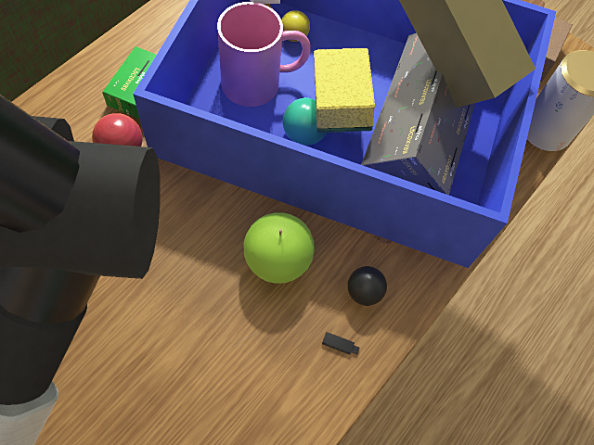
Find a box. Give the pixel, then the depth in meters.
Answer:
(419, 124), 0.673 meters

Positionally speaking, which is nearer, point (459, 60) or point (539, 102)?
point (459, 60)

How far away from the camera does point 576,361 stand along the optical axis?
4.546ft

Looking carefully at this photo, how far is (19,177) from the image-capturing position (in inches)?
12.93

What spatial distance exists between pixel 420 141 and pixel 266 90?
216 mm

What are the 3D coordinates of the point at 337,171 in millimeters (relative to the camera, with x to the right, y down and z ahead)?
(41, -53, 631)

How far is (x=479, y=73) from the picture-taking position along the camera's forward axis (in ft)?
2.125

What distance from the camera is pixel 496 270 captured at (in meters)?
1.468

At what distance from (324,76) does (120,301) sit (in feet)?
1.101

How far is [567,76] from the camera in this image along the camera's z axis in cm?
69.1

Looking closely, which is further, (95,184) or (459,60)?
(459,60)

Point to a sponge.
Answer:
(343, 90)

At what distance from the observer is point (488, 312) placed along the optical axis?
142.1cm

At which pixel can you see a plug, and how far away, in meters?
(340,344), 0.658 meters

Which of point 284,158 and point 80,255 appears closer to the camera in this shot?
point 80,255

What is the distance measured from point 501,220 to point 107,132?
0.434 m

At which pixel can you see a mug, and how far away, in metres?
(255, 67), 0.718 metres

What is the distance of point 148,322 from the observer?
660 mm

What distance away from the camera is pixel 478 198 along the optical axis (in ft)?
2.463

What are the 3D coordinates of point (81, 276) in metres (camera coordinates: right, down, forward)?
(-0.135, 0.034, 0.389)

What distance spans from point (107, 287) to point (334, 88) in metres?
0.332
